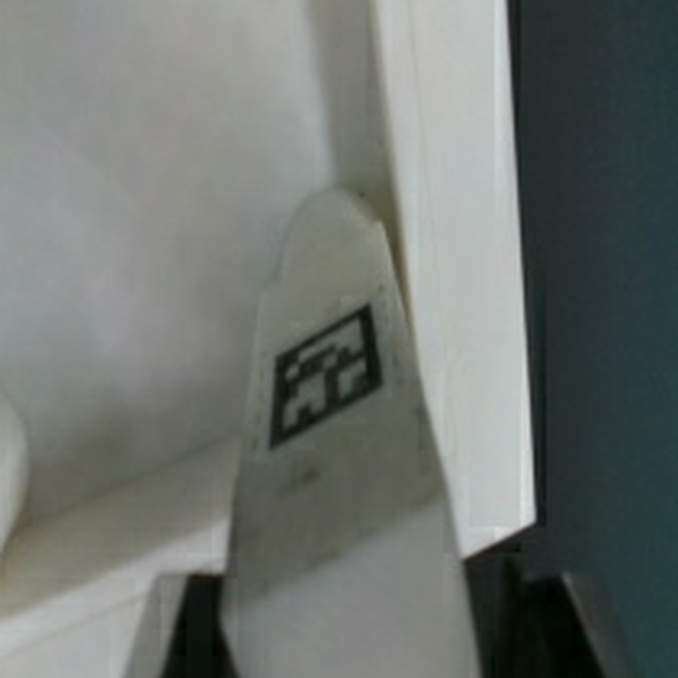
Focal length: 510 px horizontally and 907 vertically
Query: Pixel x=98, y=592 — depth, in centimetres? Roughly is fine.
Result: Maybe 15 centimetres.
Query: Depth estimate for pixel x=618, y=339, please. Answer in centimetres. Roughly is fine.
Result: Roughly 17 centimetres.
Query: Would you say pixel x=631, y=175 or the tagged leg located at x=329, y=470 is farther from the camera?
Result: I think pixel x=631, y=175.
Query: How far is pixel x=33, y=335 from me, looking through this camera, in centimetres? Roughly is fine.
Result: It's 15 centimetres away.
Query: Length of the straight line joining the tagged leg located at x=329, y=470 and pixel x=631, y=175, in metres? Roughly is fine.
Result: Best guess: 0.13 metres.
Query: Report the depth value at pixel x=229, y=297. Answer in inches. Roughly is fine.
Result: I'd say 6 inches.
